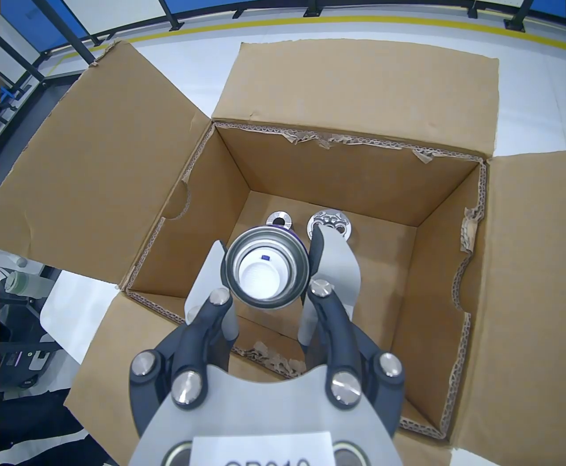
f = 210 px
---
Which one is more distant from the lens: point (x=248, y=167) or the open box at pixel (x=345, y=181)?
point (x=248, y=167)

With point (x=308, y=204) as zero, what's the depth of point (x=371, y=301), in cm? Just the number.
-7.4

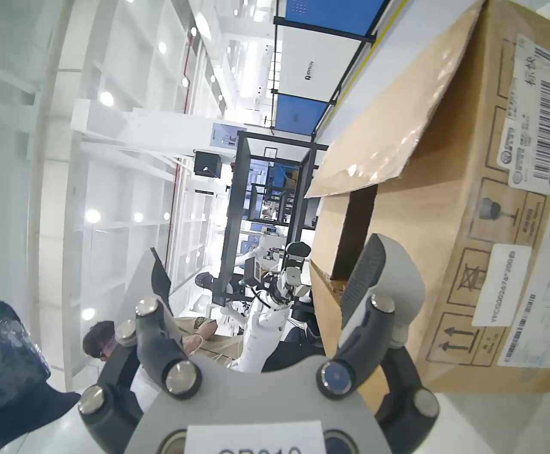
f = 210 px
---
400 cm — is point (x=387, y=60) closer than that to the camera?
yes

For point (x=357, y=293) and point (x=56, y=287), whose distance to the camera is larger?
point (x=56, y=287)

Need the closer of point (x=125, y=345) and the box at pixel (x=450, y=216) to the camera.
point (x=125, y=345)

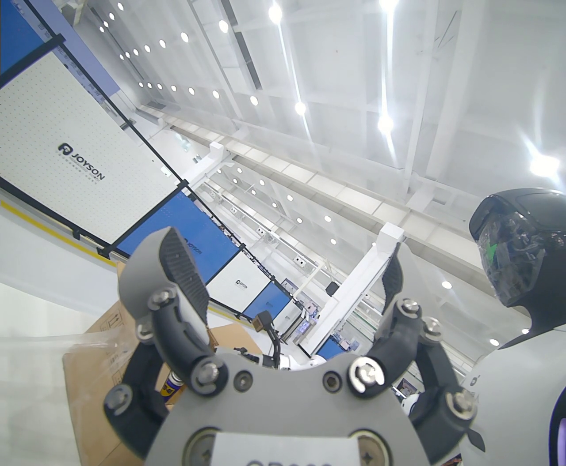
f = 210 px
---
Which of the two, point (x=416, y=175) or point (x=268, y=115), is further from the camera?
point (x=268, y=115)

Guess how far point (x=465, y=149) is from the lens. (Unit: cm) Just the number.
638.4

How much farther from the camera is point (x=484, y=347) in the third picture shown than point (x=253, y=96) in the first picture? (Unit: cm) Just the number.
805.2

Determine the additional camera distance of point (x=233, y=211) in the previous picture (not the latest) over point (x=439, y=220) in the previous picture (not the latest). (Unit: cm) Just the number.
87.2

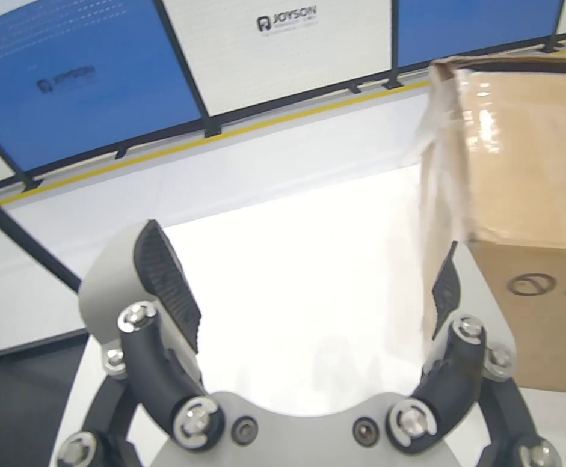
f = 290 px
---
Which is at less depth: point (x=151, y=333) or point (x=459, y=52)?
point (x=151, y=333)

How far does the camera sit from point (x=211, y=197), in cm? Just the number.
167.8

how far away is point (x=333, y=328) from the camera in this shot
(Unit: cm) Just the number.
27.5

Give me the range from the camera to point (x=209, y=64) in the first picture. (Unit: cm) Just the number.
174.3

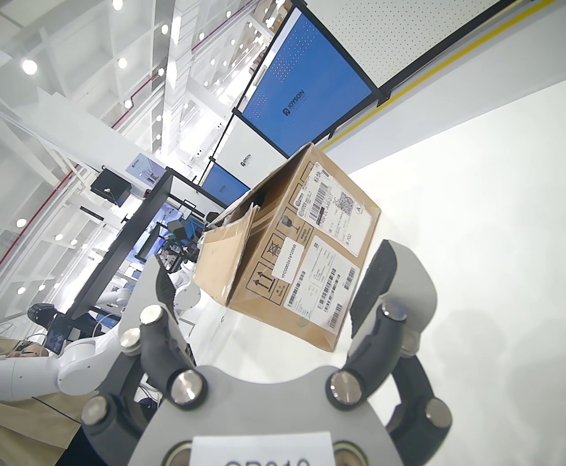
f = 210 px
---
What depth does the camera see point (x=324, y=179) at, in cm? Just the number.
29.3

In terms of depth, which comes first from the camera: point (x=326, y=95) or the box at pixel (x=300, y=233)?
box at pixel (x=300, y=233)

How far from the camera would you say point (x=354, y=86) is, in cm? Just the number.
205.8

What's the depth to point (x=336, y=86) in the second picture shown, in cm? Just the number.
293.2

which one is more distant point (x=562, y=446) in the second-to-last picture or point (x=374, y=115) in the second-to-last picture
point (x=374, y=115) in the second-to-last picture

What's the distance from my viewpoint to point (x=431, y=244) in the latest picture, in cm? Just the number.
24.7

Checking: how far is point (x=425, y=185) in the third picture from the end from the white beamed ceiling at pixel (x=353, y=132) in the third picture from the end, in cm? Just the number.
355.4

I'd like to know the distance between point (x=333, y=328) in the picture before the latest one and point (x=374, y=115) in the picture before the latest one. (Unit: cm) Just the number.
200.1

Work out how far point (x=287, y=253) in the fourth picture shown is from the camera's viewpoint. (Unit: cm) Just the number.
35.4

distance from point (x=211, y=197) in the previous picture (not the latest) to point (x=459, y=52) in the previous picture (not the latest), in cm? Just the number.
228.2

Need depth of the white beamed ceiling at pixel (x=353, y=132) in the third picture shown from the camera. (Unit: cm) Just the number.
850.5

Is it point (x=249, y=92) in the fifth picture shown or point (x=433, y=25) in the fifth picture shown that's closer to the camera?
point (x=433, y=25) in the fifth picture shown

